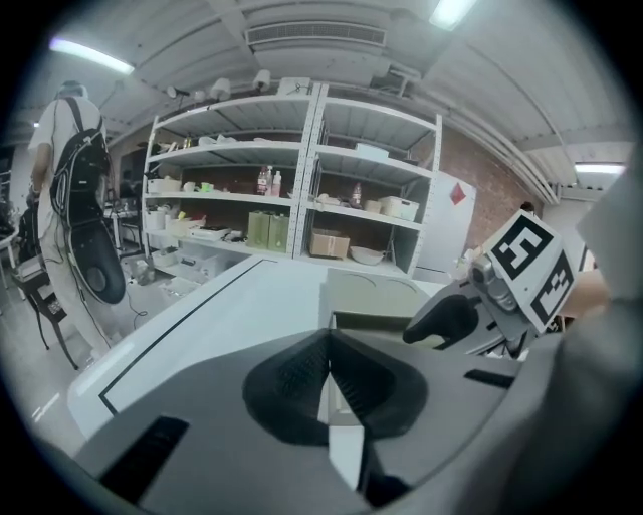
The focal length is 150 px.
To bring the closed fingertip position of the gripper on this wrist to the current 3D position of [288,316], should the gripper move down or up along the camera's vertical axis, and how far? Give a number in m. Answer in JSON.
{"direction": "down", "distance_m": 0.054}

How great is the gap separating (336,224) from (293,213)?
0.723m

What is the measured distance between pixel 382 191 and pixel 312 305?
1677 mm

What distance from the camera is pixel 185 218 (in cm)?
124.5

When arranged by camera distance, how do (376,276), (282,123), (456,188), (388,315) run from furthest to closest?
(282,123)
(456,188)
(376,276)
(388,315)

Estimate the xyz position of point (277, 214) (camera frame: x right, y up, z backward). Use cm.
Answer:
(-36.3, 33.1, -114.2)

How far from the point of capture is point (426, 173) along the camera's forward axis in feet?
3.067

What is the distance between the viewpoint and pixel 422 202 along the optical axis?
3.555 feet

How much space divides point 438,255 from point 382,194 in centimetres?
89.4

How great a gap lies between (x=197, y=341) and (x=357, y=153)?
1.230 m

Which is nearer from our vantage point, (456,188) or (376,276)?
(376,276)

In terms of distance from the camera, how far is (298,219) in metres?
1.100

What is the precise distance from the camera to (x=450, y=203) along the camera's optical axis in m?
1.041

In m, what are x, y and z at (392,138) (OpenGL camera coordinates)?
(0.693, 1.203, -1.230)

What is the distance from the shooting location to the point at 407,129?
988mm

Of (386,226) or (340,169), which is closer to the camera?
(340,169)

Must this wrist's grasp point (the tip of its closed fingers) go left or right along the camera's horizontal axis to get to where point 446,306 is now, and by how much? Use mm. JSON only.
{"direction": "right", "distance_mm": 150}

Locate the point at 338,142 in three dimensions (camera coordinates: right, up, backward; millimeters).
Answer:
(158, 1275, -1451)

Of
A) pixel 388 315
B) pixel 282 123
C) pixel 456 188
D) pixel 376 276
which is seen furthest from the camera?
pixel 282 123

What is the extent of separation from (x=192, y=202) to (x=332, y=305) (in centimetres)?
247.5

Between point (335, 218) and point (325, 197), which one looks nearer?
point (325, 197)

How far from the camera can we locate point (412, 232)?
3.954ft

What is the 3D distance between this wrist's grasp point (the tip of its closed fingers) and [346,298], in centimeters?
14.8

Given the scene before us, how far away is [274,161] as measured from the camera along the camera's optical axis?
4.483 ft

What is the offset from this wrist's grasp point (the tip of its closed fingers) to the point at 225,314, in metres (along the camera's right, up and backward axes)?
(-0.177, -0.046, -0.115)

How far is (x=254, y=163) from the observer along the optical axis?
151.0cm

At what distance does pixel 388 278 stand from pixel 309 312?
0.229 m
